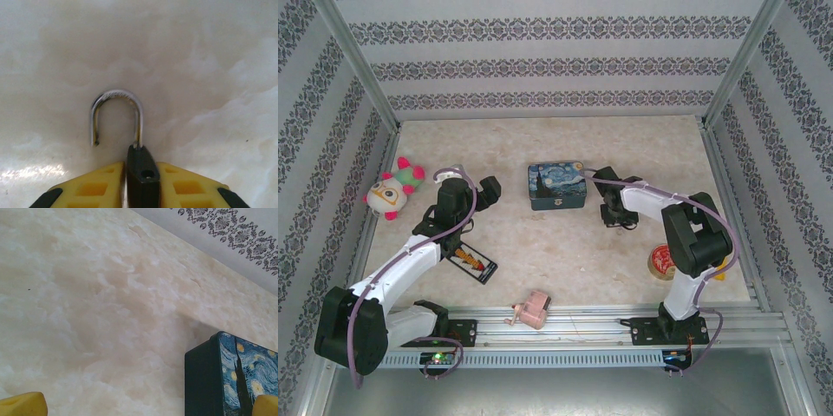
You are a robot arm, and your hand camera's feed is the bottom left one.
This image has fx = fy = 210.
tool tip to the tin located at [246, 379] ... 8.2 inches
